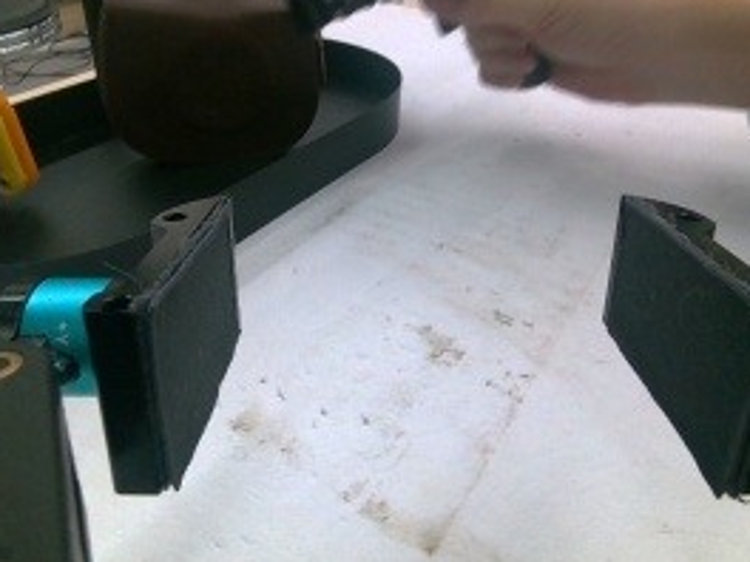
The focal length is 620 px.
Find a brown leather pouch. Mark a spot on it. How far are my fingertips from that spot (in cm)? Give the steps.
Where the fingertips would meet: at (422, 273), depth ≈ 11.4 cm
Brown leather pouch: at (208, 58), depth ≈ 29.6 cm
Ahead = object depth − fingertip depth = 29.6 − 11.4 = 18.2 cm
Right of the fingertips ≈ -8.7 cm
Down from the fingertips ≈ -9.1 cm
Total distance = √(ahead² + right² + down²) = √(18.2² + (-8.7)² + (-9.1)²) = 22.1 cm
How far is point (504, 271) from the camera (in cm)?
26.9
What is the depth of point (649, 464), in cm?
19.0
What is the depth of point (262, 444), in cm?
19.3
